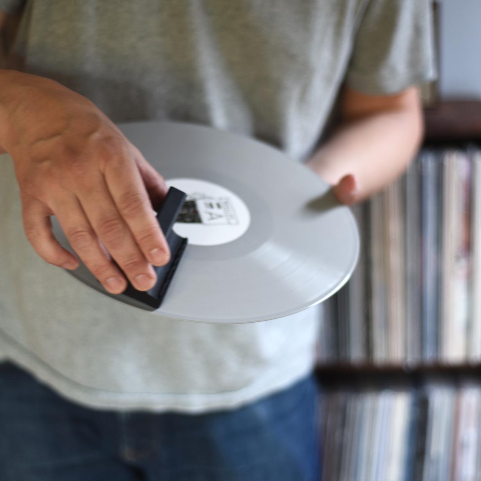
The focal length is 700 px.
Camera distance of the clear vinyl record seen at (242, 227)?
a) 66.3cm
b) 44.6cm
a) 66.3cm
